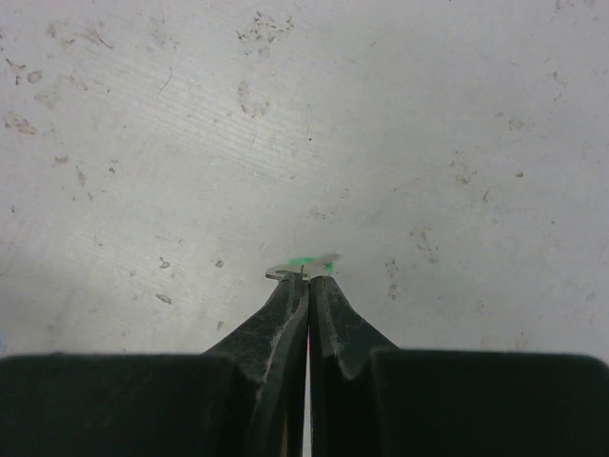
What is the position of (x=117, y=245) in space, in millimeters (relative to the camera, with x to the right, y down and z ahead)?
(-126, 11, 281)

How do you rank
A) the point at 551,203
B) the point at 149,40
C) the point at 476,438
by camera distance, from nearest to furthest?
the point at 476,438 < the point at 149,40 < the point at 551,203

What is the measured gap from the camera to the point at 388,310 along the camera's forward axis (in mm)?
293

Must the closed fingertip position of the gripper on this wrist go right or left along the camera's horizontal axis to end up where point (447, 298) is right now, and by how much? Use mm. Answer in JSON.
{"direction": "right", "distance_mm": 102}

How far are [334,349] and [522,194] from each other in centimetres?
26.7

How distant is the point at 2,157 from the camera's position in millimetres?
273

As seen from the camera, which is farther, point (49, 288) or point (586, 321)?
point (586, 321)

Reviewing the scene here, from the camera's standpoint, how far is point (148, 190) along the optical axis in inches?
10.99

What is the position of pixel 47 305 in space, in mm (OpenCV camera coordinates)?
(-174, 52, 282)

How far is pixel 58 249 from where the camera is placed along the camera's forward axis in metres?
0.279

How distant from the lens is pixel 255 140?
0.917 ft

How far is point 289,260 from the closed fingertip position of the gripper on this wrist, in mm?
138

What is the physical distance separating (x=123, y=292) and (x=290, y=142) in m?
0.153

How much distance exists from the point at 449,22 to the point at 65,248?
0.303 metres

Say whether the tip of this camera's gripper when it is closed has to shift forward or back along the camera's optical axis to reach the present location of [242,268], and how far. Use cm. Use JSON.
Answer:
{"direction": "forward", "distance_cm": 13.7}

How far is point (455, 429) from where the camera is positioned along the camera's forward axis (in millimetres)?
30

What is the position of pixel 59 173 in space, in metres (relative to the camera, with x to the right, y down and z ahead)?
(-0.162, -0.036, 0.275)

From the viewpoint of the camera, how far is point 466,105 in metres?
0.284

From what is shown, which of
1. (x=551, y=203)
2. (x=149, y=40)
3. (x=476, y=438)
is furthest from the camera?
(x=551, y=203)

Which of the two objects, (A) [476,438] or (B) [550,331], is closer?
(A) [476,438]

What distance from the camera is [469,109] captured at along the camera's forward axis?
0.285 m

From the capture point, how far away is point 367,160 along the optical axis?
11.19 inches

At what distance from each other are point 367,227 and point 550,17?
0.642 ft

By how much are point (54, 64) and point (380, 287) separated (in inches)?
10.34

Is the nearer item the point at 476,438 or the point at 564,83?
the point at 476,438

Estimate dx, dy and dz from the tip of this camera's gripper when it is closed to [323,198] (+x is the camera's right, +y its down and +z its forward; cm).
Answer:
(1.2, -3.9, 13.5)

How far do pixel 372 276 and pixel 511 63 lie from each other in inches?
7.03
